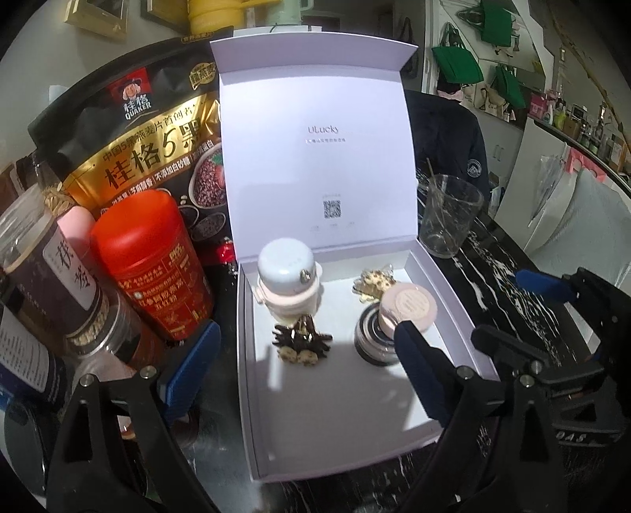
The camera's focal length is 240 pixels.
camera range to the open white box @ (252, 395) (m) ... 0.19
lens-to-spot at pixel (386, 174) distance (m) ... 0.26
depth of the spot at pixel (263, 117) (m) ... 0.23
